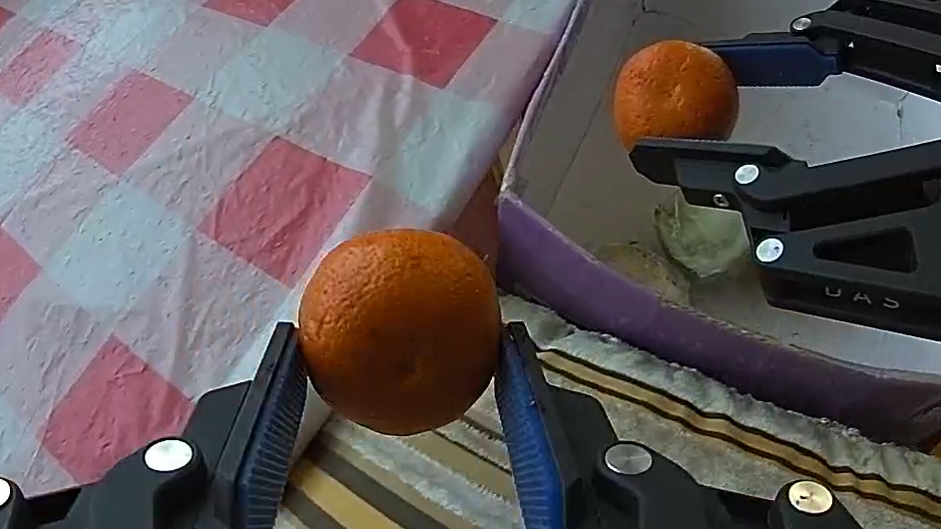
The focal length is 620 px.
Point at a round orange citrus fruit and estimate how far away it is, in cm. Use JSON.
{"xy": [397, 309], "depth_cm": 10.8}
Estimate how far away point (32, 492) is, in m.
0.188
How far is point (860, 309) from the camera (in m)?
0.111
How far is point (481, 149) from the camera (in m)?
0.257
